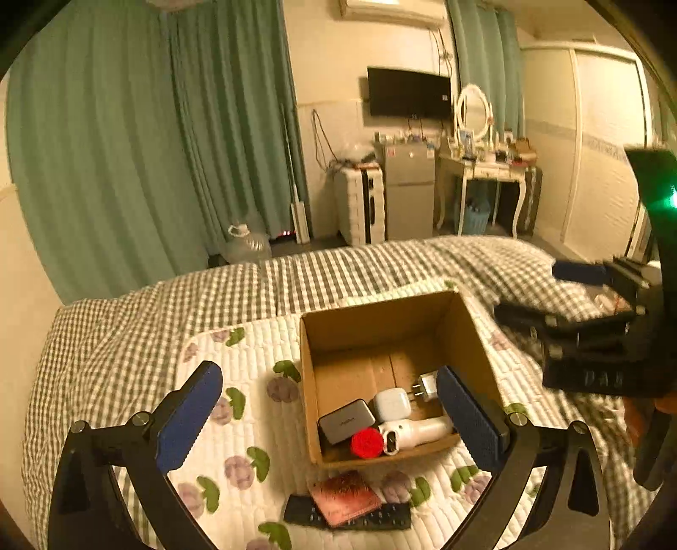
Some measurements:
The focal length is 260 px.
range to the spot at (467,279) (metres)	0.48
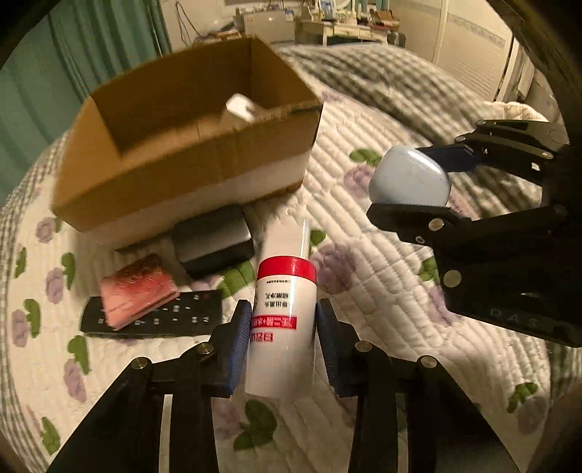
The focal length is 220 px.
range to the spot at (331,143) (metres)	0.24
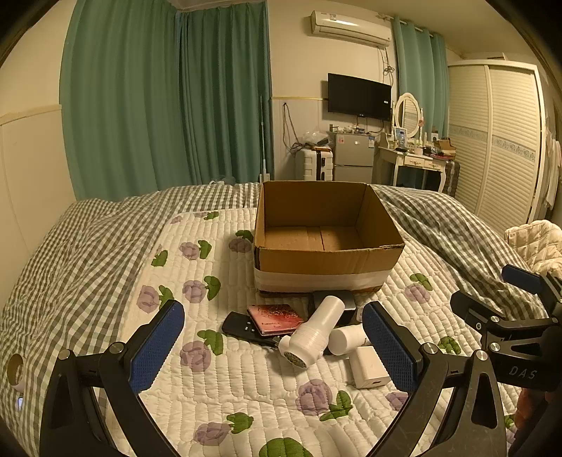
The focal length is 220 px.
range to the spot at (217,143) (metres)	2.11
